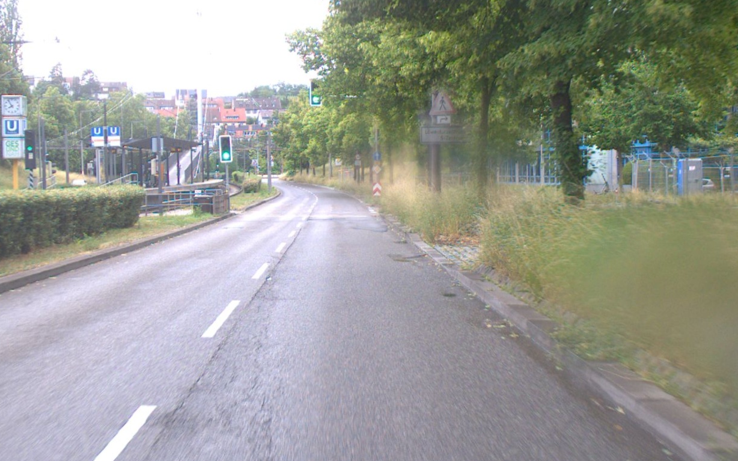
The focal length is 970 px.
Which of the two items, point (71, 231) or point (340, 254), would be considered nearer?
point (340, 254)

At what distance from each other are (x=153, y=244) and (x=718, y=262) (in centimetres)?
1884

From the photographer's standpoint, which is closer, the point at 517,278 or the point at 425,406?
the point at 425,406

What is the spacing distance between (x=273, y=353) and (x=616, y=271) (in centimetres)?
313

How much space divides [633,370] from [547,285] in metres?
3.80

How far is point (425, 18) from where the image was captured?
1611 cm

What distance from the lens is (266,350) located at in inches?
362

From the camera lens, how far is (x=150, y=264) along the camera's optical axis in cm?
1839

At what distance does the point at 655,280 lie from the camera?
796cm

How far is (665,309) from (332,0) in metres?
8.09

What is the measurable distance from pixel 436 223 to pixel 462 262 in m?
6.60

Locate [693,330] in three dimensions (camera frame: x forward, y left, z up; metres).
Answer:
(6.85, -2.27, -0.66)

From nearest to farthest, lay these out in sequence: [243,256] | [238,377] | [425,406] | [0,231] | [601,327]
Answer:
[425,406] < [238,377] < [601,327] < [0,231] < [243,256]

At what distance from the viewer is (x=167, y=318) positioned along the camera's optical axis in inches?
427

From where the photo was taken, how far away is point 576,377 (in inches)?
313

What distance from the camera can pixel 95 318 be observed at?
11.2 metres

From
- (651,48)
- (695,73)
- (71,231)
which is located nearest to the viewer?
(651,48)

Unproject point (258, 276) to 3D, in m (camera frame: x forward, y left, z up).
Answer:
(16.04, 1.82, -0.72)

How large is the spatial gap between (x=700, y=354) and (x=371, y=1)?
8674 millimetres

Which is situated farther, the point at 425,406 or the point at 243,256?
the point at 243,256

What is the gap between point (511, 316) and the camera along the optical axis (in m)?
11.3

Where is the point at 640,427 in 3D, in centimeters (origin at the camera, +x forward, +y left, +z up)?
(650, -180, -124)

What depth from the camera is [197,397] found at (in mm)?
6987
